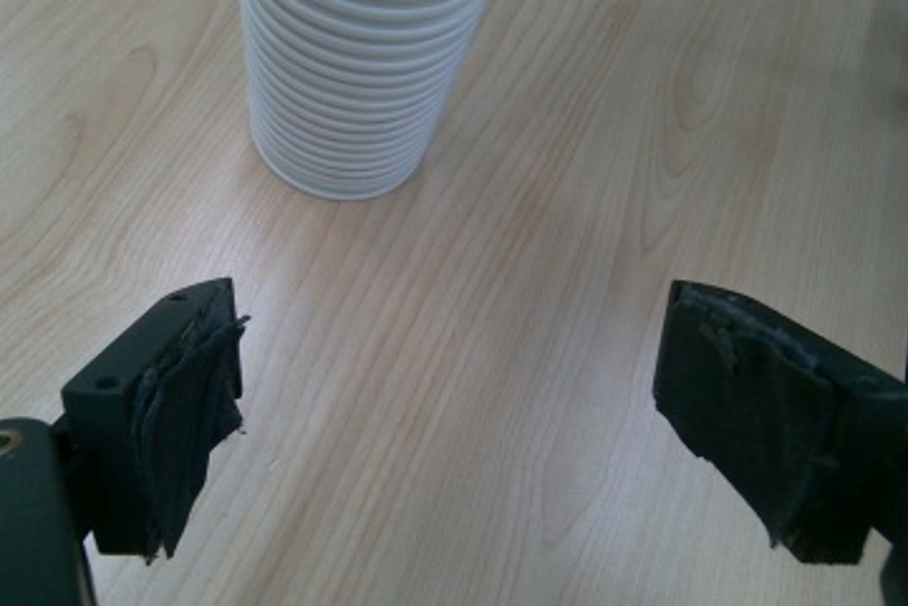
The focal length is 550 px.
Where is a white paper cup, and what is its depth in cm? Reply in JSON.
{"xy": [354, 61], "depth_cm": 14.6}
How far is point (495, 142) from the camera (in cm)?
23.8
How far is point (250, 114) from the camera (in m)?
0.205
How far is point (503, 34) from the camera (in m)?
0.263
